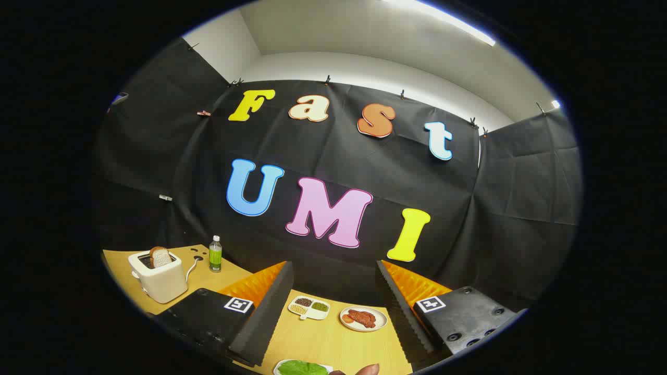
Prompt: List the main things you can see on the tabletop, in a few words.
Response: Toaster, bottle, divided dish, plate of meat, plate of greens

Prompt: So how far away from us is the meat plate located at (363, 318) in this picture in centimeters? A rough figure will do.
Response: 48 cm.

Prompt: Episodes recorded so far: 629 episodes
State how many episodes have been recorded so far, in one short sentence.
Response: So far, 629 episodes have been recorded.

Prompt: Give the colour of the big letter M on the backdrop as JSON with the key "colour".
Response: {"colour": "pink"}

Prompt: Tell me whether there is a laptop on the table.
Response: No, there isn't.

